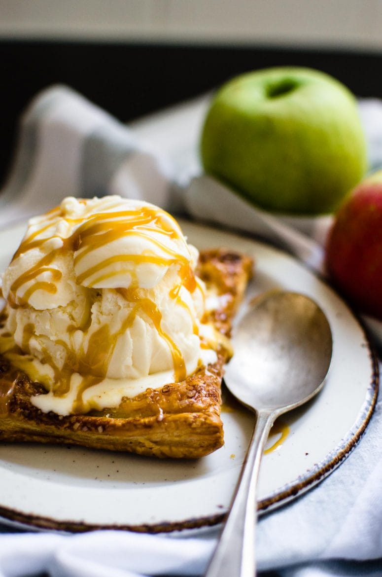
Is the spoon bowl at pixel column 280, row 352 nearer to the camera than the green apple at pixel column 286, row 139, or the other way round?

The spoon bowl

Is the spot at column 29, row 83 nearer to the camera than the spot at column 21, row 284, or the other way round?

The spot at column 21, row 284

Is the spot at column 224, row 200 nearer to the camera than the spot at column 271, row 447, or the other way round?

The spot at column 271, row 447

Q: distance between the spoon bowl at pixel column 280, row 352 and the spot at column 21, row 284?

10.3 cm

